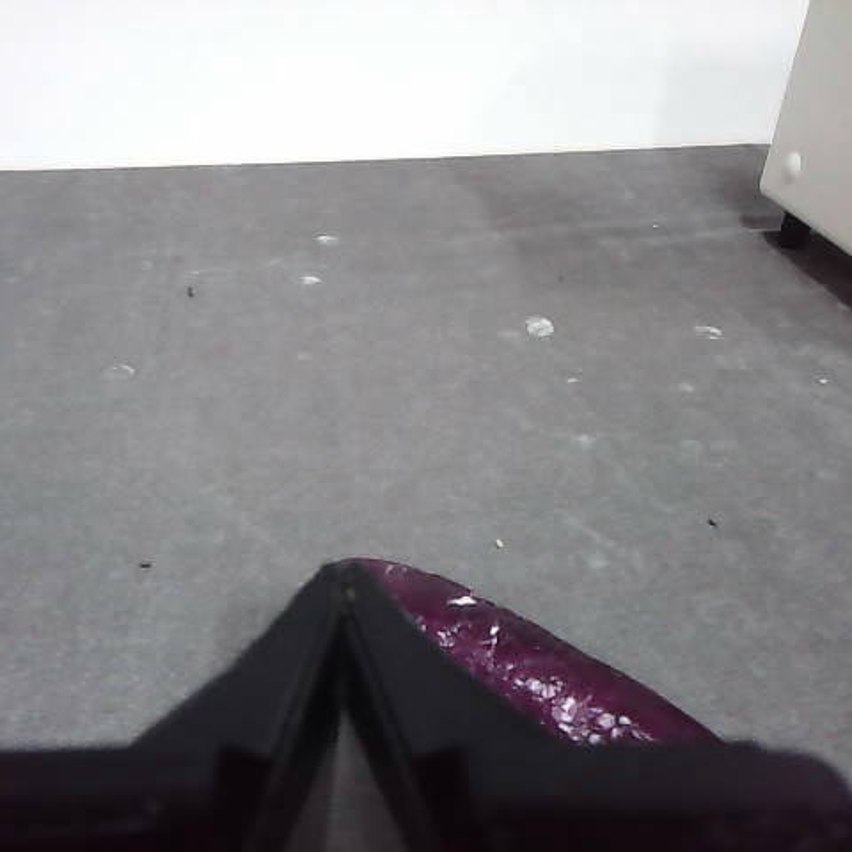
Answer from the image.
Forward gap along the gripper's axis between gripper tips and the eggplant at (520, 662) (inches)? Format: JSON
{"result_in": 2.8}
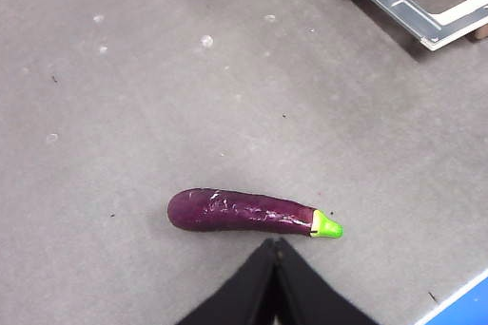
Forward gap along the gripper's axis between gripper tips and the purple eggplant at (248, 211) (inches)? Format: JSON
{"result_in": 10.0}
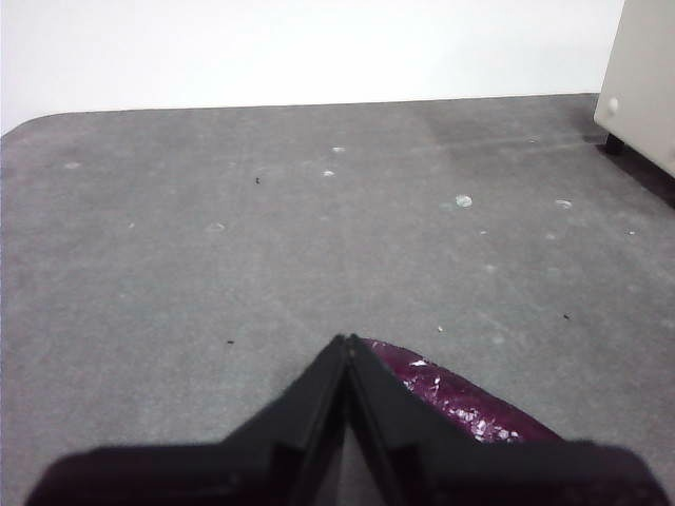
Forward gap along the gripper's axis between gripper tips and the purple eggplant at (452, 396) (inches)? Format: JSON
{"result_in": 2.8}
